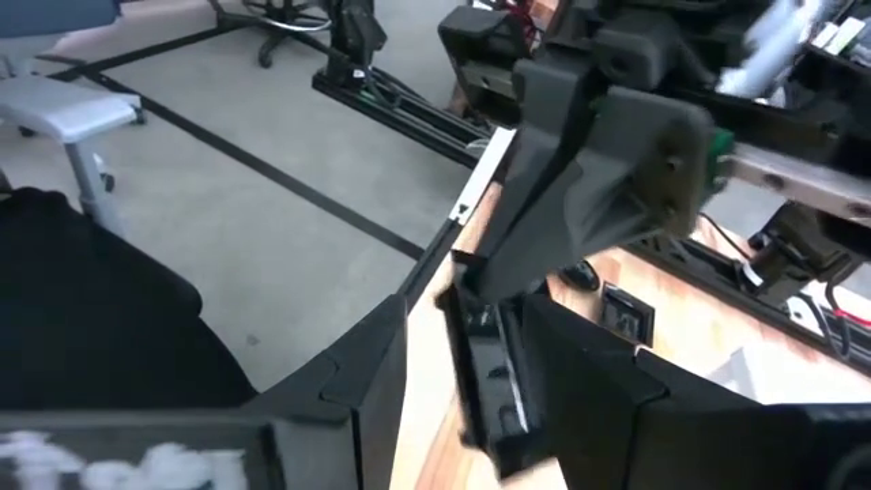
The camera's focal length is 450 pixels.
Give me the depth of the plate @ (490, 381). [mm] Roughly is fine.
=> approximately 122 mm
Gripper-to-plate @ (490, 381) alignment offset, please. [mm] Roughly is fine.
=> right by 5 mm, then down by 23 mm
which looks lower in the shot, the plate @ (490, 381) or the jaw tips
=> the plate @ (490, 381)
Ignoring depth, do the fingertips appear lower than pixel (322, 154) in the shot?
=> yes
